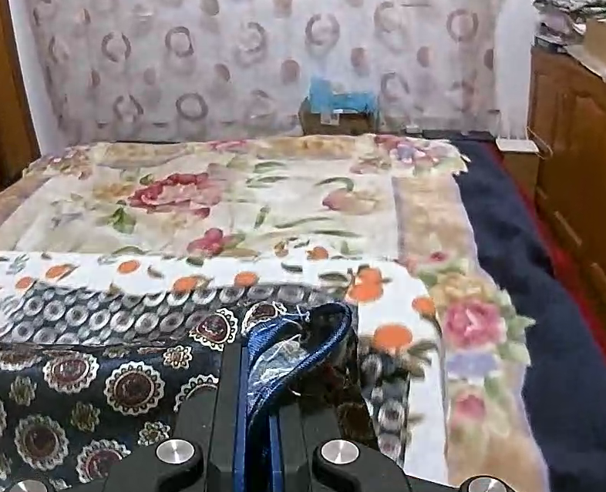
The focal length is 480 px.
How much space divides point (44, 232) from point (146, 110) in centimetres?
124.2

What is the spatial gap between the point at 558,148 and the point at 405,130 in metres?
0.66

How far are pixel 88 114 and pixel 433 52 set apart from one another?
5.224 ft

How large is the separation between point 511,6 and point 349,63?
0.75 meters

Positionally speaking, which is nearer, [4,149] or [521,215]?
[521,215]

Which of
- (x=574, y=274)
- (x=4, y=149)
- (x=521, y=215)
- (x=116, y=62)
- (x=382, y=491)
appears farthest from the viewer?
(x=116, y=62)

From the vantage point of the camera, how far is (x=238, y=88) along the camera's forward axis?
2.02 metres

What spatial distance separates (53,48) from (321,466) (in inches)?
94.97

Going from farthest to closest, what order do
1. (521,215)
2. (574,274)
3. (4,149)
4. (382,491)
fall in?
(574,274) > (4,149) > (521,215) > (382,491)

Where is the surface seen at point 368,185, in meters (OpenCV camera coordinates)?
(0.157, -0.143, 1.171)

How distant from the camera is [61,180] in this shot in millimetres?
1272

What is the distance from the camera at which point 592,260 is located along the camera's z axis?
1501 millimetres

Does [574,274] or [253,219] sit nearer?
[253,219]

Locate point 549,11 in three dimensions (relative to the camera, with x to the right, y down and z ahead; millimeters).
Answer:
(1000, -916, 1610)

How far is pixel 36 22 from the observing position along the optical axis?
189.1 cm

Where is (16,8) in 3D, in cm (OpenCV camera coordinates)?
(-132.6, -114.6, 184.3)

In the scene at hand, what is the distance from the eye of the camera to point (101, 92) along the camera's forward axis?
2067 mm

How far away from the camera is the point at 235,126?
2.11m

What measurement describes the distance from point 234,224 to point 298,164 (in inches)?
13.37

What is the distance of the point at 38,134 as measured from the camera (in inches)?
84.69

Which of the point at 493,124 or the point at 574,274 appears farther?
the point at 493,124

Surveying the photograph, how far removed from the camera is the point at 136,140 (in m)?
2.17

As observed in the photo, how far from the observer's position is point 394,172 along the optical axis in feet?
4.05
